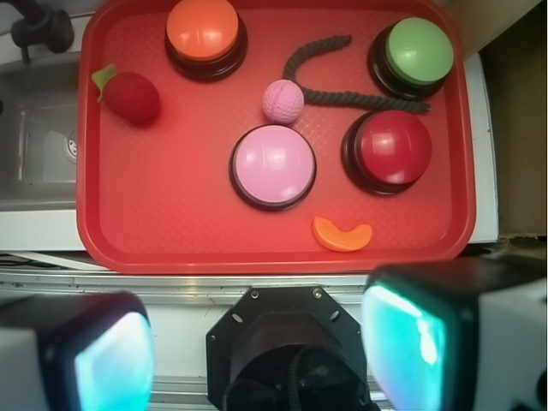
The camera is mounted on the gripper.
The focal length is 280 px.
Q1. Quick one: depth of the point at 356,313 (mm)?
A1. 281 millimetres

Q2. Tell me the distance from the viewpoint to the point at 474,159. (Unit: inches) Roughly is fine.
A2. 12 inches

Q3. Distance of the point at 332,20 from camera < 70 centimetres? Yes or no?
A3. yes

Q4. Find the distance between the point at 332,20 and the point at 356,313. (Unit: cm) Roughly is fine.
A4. 32 centimetres

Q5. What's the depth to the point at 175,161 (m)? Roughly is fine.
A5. 0.29 metres

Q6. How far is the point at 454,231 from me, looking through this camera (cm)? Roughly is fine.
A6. 29 centimetres

